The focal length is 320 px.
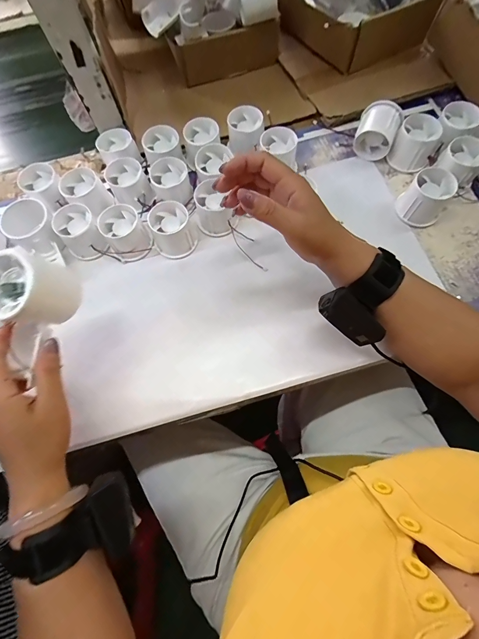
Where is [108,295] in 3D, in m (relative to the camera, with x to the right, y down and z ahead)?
(-0.169, -0.031, 0.412)

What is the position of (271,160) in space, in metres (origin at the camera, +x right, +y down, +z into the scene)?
(0.029, -0.146, 0.292)

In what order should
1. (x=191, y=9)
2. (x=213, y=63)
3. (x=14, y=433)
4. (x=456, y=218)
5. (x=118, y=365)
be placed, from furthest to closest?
(x=213, y=63)
(x=191, y=9)
(x=456, y=218)
(x=118, y=365)
(x=14, y=433)

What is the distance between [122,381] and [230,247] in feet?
0.720

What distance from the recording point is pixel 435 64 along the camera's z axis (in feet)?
1.720

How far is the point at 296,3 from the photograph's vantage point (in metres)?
0.515

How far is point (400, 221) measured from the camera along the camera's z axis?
1.410 ft

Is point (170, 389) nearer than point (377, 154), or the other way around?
point (170, 389)

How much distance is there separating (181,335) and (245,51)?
0.494 metres

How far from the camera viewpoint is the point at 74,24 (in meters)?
0.351

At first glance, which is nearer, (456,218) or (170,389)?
(170,389)

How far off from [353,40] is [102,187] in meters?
0.427

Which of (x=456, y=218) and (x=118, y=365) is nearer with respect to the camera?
(x=118, y=365)

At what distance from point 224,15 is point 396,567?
0.789 metres

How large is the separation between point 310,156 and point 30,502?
1.726ft

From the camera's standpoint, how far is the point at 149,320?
0.412m

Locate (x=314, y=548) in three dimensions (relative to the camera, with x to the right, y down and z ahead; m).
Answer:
(0.052, 0.158, 0.219)

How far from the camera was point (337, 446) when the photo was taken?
49.2 centimetres

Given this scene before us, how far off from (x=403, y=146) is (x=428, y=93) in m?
0.145

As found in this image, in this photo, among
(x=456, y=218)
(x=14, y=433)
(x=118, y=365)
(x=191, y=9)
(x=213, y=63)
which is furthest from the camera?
(x=213, y=63)

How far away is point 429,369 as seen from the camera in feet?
1.113

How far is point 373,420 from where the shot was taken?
469mm

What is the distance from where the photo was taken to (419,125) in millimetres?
435
